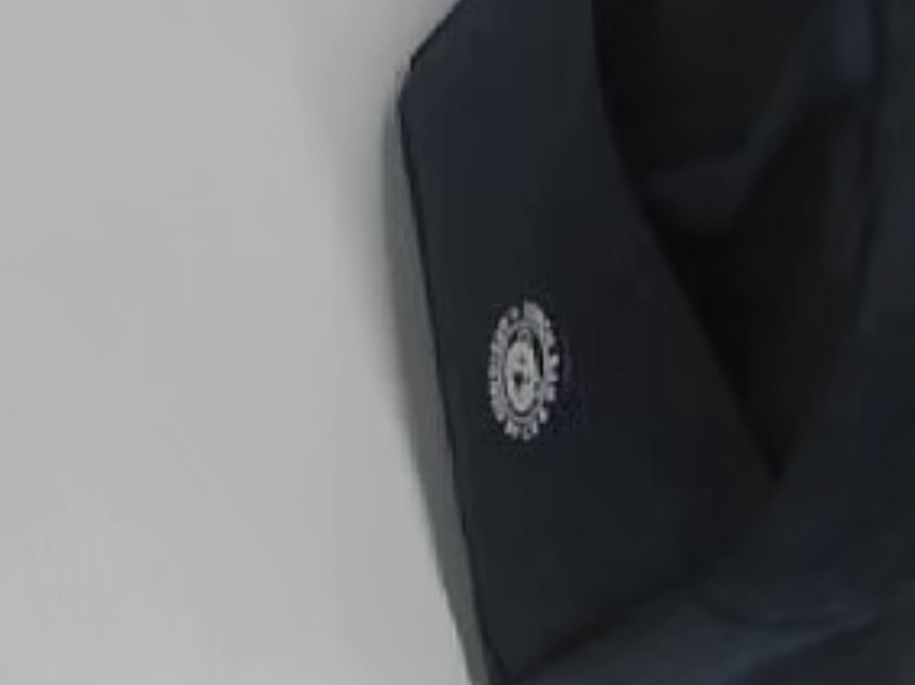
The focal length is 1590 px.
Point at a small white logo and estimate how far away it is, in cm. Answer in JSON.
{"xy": [525, 369], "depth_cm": 38.2}
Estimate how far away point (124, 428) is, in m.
0.435
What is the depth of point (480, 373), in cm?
40.5
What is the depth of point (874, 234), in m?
0.277
